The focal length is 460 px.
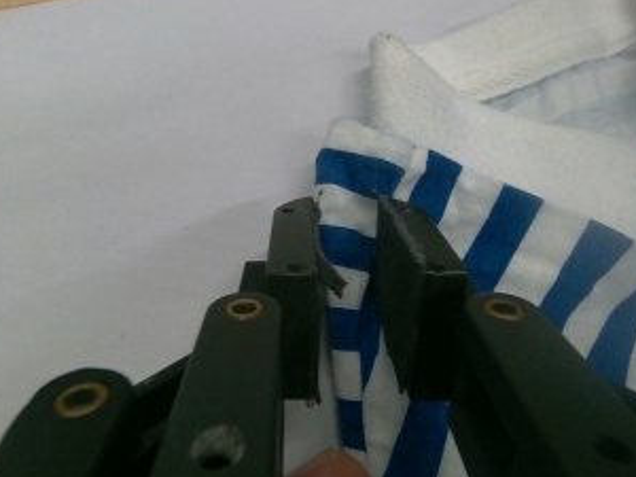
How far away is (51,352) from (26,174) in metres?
0.05

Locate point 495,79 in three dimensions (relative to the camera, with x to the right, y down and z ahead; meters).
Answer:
(0.051, -0.046, 0.136)

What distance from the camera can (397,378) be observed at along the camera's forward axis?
0.264ft

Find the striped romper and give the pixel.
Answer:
(528,255)

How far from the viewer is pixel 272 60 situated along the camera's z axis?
0.14m

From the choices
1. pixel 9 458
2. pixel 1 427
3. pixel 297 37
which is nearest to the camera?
pixel 9 458

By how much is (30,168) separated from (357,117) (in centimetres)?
8.8

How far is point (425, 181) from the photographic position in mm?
95

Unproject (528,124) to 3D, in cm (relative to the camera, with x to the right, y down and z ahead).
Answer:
(5.6, -3.1, 12.5)

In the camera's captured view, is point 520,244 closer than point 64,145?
Yes

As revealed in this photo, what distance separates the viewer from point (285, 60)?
0.460 ft

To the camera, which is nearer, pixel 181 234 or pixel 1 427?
pixel 1 427

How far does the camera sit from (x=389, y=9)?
157 mm

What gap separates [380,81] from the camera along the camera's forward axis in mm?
121

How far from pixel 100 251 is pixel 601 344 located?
11.1cm

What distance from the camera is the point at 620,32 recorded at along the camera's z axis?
15.1cm

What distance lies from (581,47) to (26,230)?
165mm

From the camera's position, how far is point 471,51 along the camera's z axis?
13.8 centimetres
